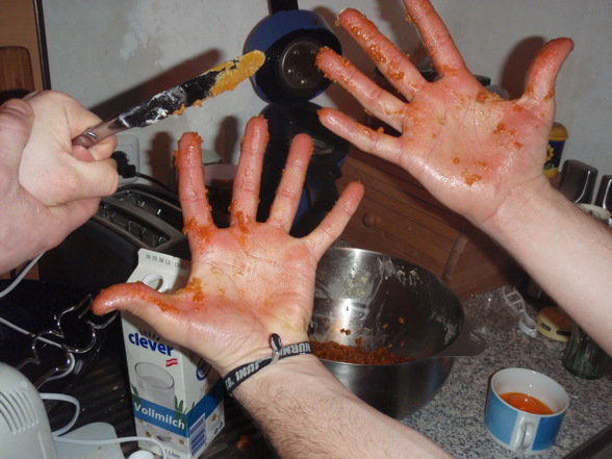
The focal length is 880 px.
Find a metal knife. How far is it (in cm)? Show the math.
Pixel: (176, 99)
Edges: (72, 143), (263, 57)
Apparent span = sqrt((263 - 72)**2 + (143 - 57)**2) = 209 px
Physical span ~ 16.7 cm
Depth = focal length * physical span / apparent span = 880 * 16.7 / 209 = 70.3 cm
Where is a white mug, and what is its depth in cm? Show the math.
Pixel: (519, 419)
Edges: (517, 368), (531, 453)
Apparent span = sqrt((531 - 517)**2 + (453 - 368)**2) = 86 px
Physical span ~ 8.7 cm
Depth = focal length * physical span / apparent span = 880 * 8.7 / 86 = 89.0 cm
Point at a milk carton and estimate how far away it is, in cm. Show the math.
Pixel: (170, 374)
Edges: (145, 249), (186, 457)
Apparent span = sqrt((186 - 145)**2 + (457 - 249)**2) = 212 px
Physical span ~ 19.9 cm
Depth = focal length * physical span / apparent span = 880 * 19.9 / 212 = 82.6 cm
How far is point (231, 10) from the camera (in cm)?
112.1
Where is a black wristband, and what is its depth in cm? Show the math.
Pixel: (264, 362)
Edges: (225, 383), (307, 341)
Apparent span = sqrt((307 - 225)**2 + (383 - 341)**2) = 92 px
Physical span ~ 7.9 cm
Depth = focal length * physical span / apparent span = 880 * 7.9 / 92 = 75.6 cm
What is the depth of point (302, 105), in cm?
116.8
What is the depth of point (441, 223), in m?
1.101
